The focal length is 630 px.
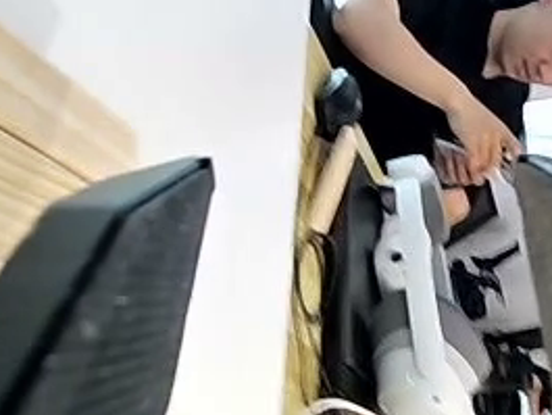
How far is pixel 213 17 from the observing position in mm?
432

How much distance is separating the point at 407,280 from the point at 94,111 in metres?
0.431

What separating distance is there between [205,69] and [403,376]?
13.69 inches

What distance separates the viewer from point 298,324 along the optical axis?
1.779 feet

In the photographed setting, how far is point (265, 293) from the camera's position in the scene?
47.2 cm

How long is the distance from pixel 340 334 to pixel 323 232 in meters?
0.094

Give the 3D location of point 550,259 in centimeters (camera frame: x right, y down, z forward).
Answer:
(3.9, 0.8, 8.7)

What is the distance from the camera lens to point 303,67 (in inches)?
23.77

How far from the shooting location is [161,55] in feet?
1.208

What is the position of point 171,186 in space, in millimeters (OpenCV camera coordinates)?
(-14, -3, 90)

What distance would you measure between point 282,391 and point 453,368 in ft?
0.676

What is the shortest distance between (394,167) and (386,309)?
0.168 metres

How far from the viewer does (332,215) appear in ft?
2.016

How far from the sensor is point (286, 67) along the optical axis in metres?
0.560

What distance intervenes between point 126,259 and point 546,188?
2.24 inches

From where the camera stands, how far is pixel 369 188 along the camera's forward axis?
0.732 metres

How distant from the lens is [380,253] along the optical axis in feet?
2.278

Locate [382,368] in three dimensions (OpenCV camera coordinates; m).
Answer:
(0.103, 0.152, 0.617)
